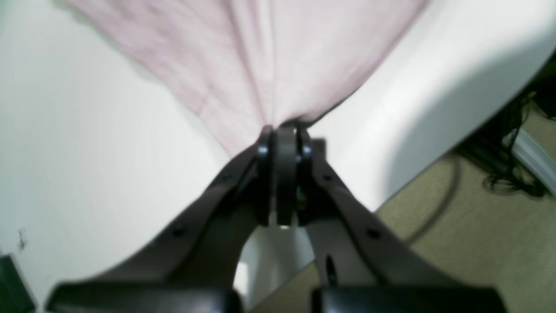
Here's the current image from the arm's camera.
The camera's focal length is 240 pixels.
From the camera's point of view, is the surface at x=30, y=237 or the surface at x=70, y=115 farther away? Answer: the surface at x=30, y=237
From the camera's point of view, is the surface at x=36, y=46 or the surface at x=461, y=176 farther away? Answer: the surface at x=461, y=176
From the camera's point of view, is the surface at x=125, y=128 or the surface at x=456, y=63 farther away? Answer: the surface at x=125, y=128
